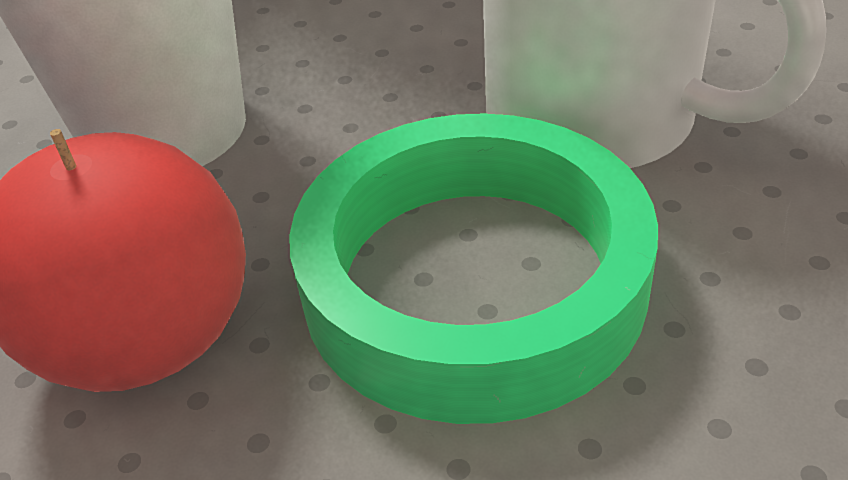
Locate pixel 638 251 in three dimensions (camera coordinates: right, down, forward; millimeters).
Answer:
(56, 3, 223)

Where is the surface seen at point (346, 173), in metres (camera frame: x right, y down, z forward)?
(-0.023, -0.020, 0.255)

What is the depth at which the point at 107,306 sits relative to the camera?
0.194 meters

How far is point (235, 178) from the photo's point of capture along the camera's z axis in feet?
0.972

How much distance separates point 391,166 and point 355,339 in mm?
71

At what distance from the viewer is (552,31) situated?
0.254 meters

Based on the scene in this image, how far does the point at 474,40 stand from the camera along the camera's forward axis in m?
0.351

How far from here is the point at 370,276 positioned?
0.257 metres

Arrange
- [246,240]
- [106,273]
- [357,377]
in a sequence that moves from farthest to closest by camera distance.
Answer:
[246,240] > [357,377] > [106,273]

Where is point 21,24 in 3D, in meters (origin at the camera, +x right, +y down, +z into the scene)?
(-0.119, -0.064, 0.255)

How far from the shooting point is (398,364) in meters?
0.207

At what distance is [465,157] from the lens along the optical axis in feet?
0.884

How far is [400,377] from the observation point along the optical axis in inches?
8.28

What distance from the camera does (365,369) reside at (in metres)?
0.216

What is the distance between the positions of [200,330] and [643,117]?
0.151 m

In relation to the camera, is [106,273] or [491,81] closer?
[106,273]

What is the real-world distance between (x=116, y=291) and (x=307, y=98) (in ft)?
0.499

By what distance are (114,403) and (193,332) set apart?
0.039 m

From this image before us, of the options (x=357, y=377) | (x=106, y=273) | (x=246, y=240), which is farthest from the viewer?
(x=246, y=240)

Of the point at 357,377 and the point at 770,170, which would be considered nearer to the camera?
the point at 357,377

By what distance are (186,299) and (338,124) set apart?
0.418 feet

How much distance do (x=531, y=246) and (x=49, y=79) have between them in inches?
6.29
